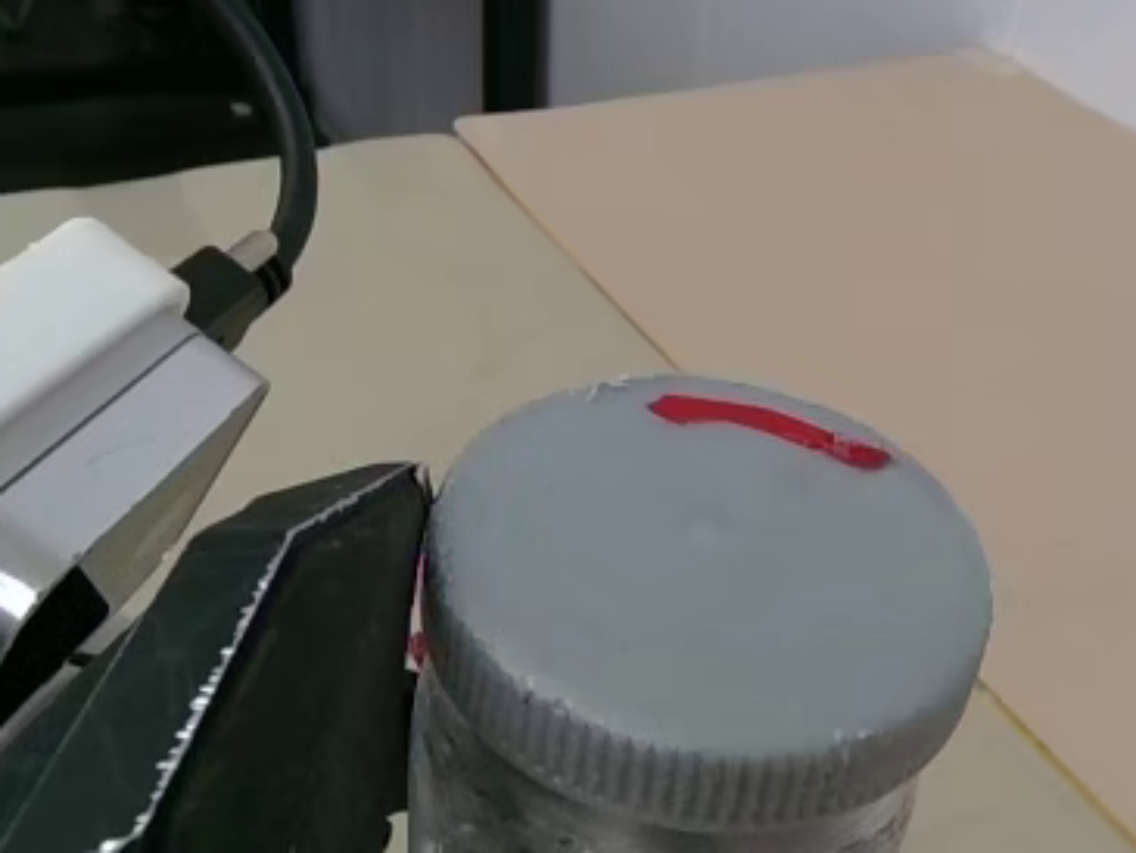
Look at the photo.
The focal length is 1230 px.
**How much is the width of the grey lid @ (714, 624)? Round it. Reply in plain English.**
The estimated width of the grey lid @ (714, 624) is 4 centimetres.

